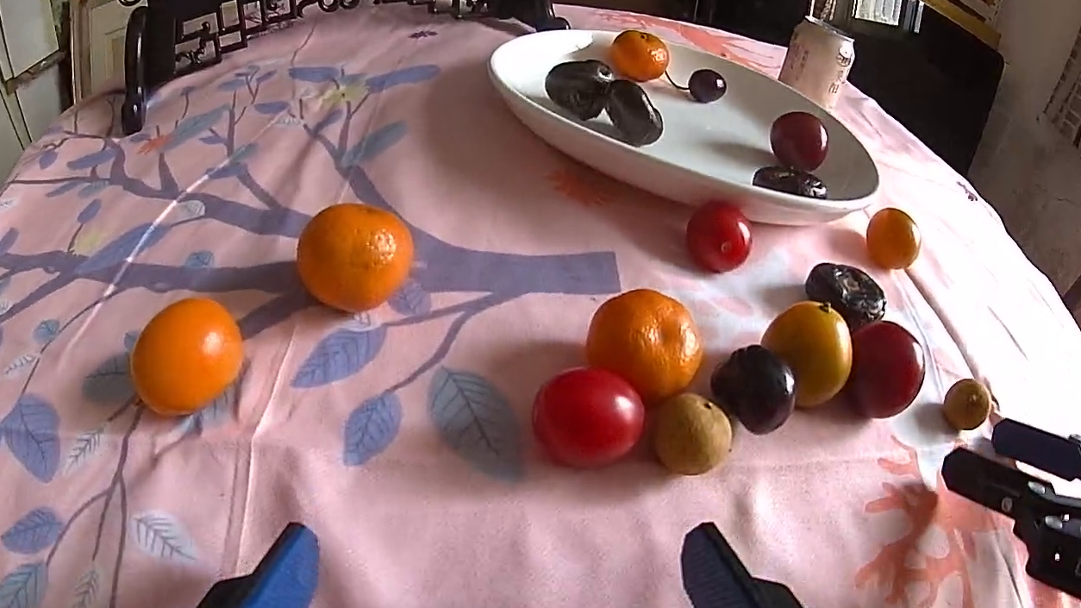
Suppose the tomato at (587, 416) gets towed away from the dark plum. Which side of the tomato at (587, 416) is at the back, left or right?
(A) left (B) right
B
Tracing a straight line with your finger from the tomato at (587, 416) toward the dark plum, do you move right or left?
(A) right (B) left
A
